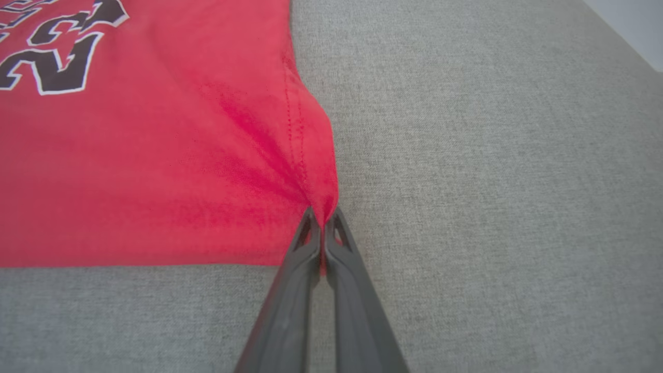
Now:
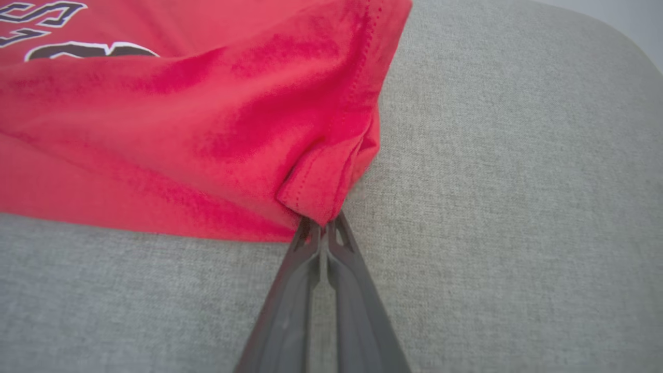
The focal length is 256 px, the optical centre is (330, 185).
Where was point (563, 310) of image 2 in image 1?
[475, 123]
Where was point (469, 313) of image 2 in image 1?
[401, 131]
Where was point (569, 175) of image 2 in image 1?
[474, 47]
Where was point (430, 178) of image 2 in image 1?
[363, 59]
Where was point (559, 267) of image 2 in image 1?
[469, 99]
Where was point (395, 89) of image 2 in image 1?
[331, 12]
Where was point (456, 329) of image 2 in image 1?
[393, 141]
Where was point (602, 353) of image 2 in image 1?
[512, 147]
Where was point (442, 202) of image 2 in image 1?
[374, 72]
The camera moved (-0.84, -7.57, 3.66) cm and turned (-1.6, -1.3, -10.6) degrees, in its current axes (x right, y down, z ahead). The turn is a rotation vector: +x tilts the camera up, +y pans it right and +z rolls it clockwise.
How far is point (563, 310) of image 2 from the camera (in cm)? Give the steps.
In image 1: (475, 123)
Lens distortion: too large to triangulate
Estimated depth ≈ 10.3 cm
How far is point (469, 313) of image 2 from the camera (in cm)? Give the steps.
In image 1: (401, 131)
Lens distortion: small
Corrected for the turn = (401, 131) rotated by (1.6, 1.3, 10.6) degrees = (417, 138)
Disparity in y = 138 - 313 = -175 px
Pixels from centre = 138 - 185 = -47 px
Depth = (focal length · move down - pixels from centre · move ahead) / disparity = (256 · (-7.57) - (-47) · 3.66) / (-175) = (-1937.92 - (-172.02)) / (-175) = -1765.9 / (-175) = 10.1 cm
